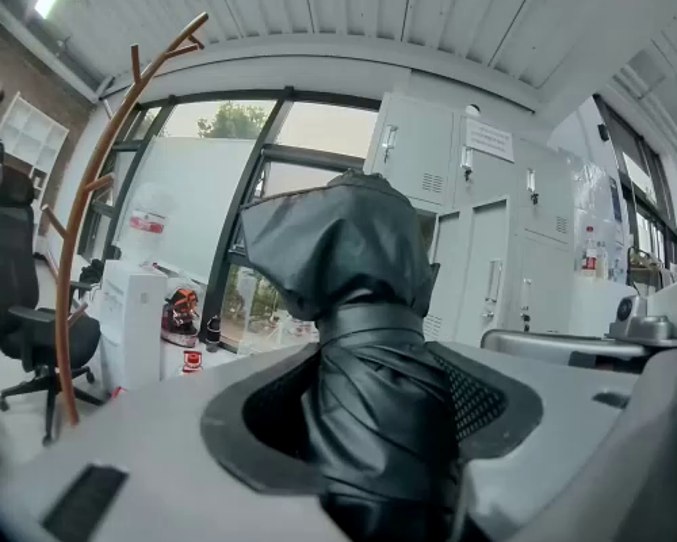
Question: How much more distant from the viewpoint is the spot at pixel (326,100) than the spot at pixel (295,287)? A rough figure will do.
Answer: 1333 millimeters

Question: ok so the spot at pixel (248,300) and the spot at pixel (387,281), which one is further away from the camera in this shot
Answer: The spot at pixel (248,300)

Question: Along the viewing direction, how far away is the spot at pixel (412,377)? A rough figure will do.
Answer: 86 millimeters

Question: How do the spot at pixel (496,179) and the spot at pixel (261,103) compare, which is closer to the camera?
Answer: The spot at pixel (496,179)

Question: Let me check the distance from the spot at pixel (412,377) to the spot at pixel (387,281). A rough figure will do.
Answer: 47 millimeters

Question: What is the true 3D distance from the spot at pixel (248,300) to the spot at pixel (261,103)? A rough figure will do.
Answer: 1780 millimeters

